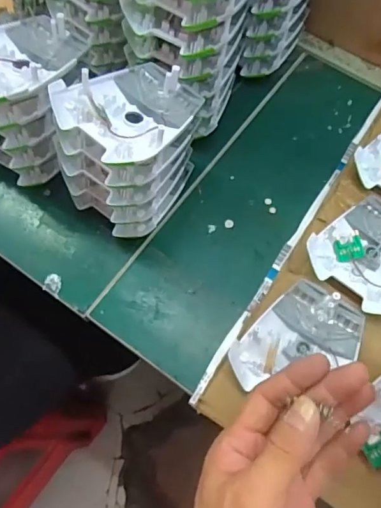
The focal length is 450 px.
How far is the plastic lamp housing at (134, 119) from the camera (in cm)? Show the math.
Endpoints: (56, 129), (202, 101)
Real size ~ 12.2 cm
Apparent size = sqrt((202 - 56)**2 + (129 - 101)**2) = 149 px
Distance = focal length * real size / apparent size = 450 * 12.2 / 149 = 36.8 cm
